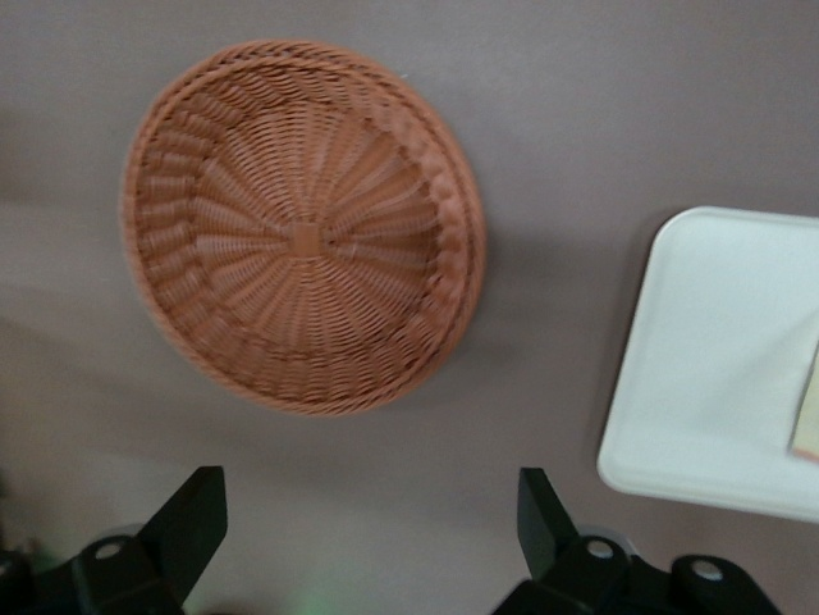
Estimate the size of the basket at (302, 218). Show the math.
Real size ≈ 28.7 cm
Edge pixels: (303, 42), (303, 413)
Apparent size = 413 - 42 = 371 px
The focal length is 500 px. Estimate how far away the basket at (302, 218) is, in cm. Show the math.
Distance = focal length * real size / apparent size = 500 * 28.7 / 371 = 38.7 cm
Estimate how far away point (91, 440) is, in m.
0.549
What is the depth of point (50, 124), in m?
0.438
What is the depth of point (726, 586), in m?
0.091
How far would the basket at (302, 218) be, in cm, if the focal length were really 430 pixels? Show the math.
Distance = focal length * real size / apparent size = 430 * 28.7 / 371 = 33.3 cm
